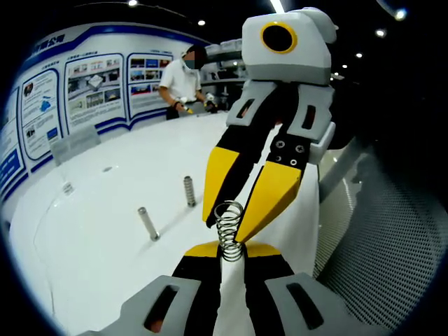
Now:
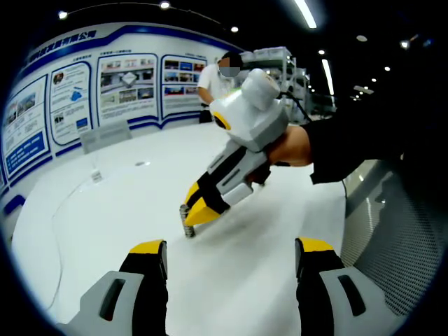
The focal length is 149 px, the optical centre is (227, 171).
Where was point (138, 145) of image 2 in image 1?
[105, 150]
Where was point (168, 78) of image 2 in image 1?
[134, 76]
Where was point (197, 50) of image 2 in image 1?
[163, 45]
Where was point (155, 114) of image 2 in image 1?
[122, 115]
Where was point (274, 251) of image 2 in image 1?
hidden
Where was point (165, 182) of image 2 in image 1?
[131, 185]
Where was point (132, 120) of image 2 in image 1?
[100, 125]
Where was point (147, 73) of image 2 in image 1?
[113, 74]
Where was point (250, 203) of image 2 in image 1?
hidden
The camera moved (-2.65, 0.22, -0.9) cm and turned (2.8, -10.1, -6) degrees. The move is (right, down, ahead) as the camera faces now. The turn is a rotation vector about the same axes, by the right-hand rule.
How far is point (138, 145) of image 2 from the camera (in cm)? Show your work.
Match in image 1: (105, 150)
Lens distortion: too large to triangulate
Estimated depth ≈ 69.5 cm
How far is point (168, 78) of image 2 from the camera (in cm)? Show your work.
Match in image 1: (134, 76)
Lens distortion: too large to triangulate
Estimated depth ≈ 192.9 cm
